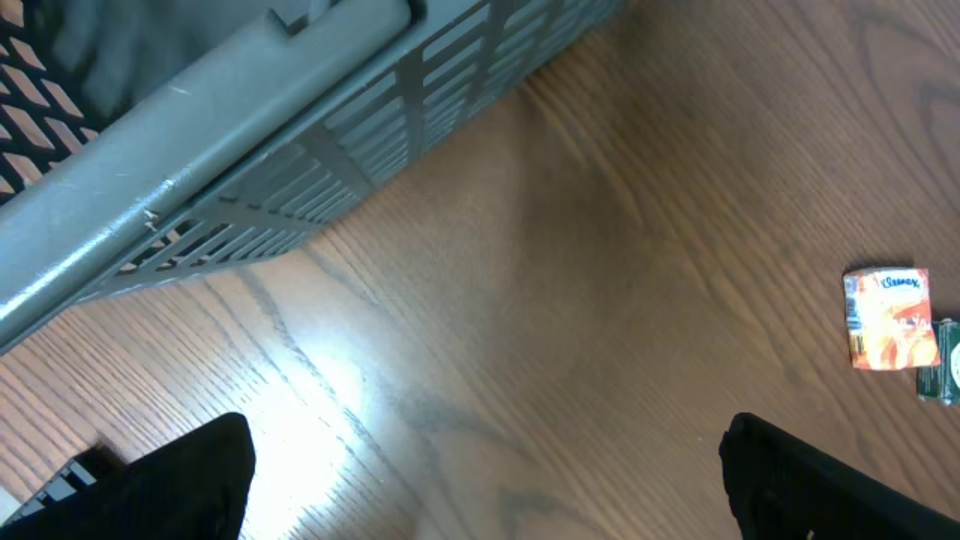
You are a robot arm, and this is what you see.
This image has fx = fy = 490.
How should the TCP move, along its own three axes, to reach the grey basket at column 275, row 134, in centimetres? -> 5 cm to the left, 5 cm up, 6 cm forward
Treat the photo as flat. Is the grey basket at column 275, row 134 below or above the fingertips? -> Above
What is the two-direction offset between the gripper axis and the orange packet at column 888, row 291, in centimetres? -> 30 cm to the right, 10 cm down
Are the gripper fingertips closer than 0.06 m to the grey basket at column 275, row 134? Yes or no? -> No
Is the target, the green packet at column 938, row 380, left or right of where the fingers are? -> Right
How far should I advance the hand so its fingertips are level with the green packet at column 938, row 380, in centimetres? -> Roughly 23 cm
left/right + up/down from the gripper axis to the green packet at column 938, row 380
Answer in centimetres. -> 35 cm to the right, 17 cm down
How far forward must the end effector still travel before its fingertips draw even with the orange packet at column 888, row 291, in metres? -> Roughly 0.24 m
